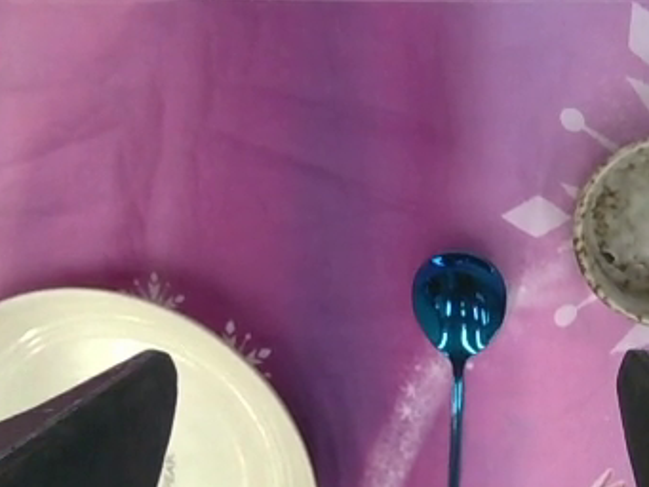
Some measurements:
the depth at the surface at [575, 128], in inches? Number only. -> 11.6
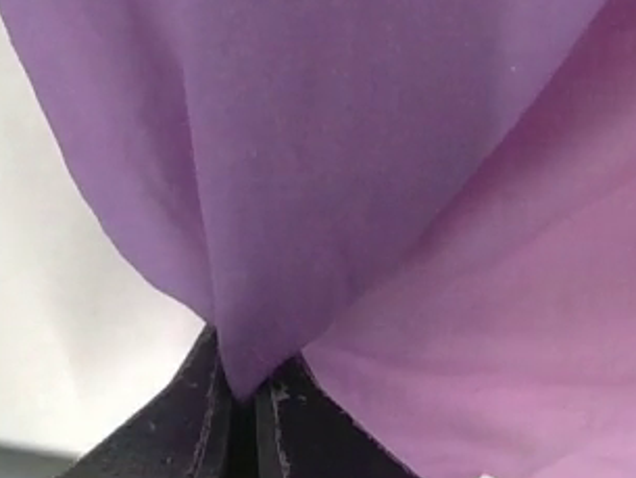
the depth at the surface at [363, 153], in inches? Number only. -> 6.7
